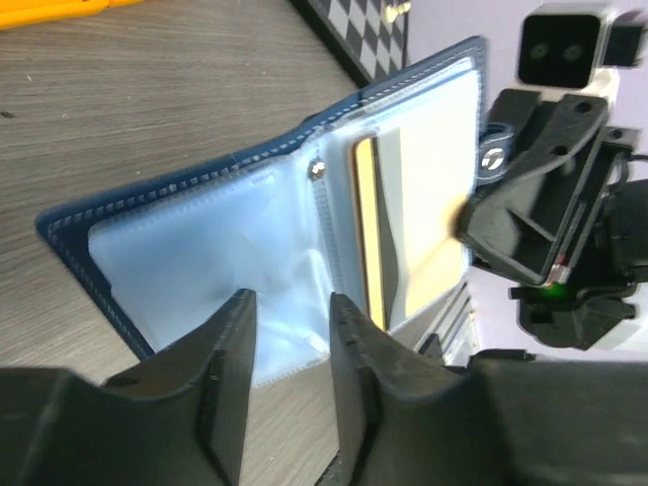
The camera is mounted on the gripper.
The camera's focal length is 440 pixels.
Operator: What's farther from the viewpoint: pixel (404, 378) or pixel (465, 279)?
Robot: Pixel (465, 279).
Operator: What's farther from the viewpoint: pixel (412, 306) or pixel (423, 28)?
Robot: Pixel (423, 28).
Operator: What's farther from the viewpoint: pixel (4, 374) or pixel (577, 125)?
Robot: Pixel (577, 125).
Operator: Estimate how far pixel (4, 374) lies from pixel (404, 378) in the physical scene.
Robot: 59 mm.
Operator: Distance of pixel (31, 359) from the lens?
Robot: 214 mm.
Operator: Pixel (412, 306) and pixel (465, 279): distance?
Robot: 701 mm.
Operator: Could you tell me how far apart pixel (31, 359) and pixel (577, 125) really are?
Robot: 301 mm.
